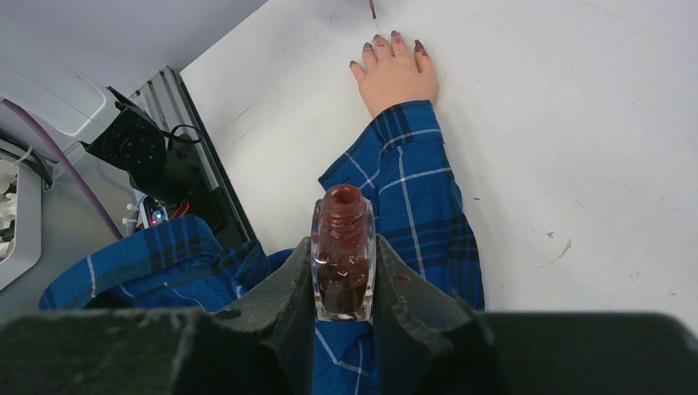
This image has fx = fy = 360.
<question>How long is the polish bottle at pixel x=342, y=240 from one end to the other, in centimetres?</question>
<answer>Roughly 4.7 centimetres.</answer>
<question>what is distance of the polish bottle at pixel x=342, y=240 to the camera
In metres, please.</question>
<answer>Roughly 0.116 metres.</answer>
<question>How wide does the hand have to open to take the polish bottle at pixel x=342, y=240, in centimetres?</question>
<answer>Roughly 2.1 centimetres.</answer>
